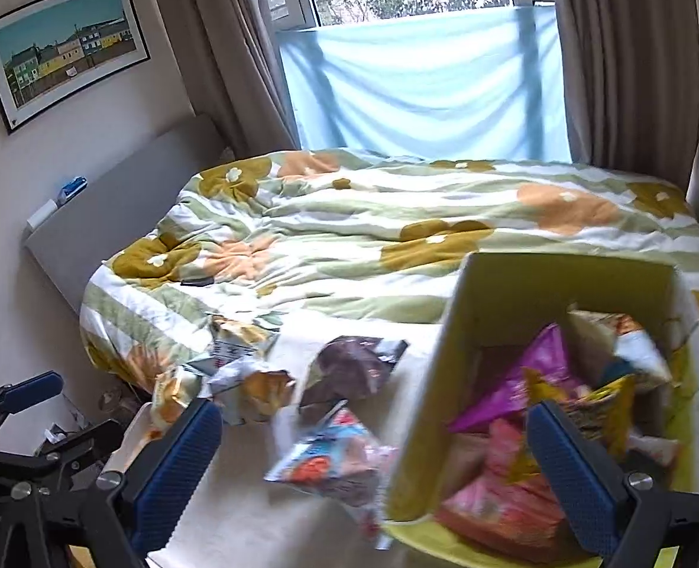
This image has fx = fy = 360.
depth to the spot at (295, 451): 32.5 centimetres
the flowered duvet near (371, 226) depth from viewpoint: 104.9 centimetres
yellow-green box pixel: (430, 398)
